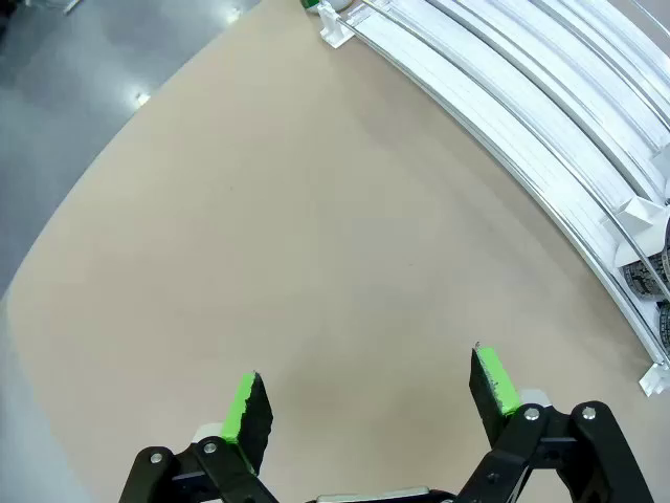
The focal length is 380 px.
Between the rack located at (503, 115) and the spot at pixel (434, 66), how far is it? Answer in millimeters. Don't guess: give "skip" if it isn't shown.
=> 61 mm
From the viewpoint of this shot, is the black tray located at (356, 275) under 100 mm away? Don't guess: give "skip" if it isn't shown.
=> skip
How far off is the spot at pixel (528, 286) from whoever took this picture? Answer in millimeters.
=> 224 mm
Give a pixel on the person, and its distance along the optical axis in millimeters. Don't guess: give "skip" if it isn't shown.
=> skip
